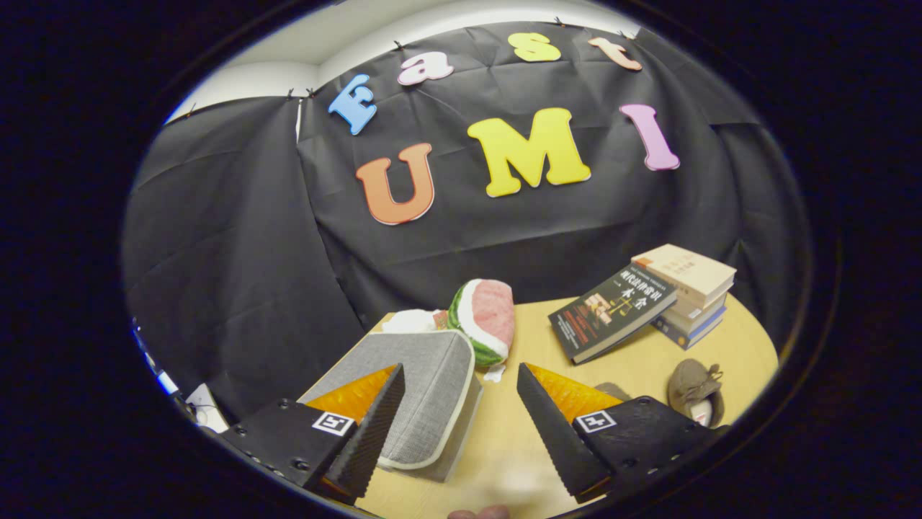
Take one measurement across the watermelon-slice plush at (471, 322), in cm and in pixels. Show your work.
Physical size ≈ 14.0 cm
Edge pixels: (448, 322), (513, 322)
Size in the image = 513 - 448 = 65 px
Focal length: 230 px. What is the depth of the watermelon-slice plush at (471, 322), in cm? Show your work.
Distance = focal length · physical size / size in the image = 230 · 14.0 / 65 = 49.5 cm
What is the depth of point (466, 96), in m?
0.612
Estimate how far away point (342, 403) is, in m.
0.081
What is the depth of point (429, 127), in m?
0.695
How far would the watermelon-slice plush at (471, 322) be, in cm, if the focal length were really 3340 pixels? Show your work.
Distance = focal length · physical size / size in the image = 3340 · 14.0 / 65 = 719.4 cm
